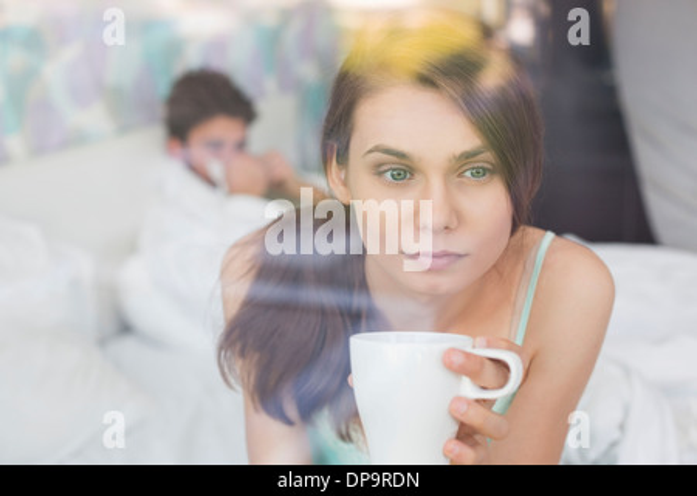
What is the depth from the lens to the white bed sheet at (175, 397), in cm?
75.1
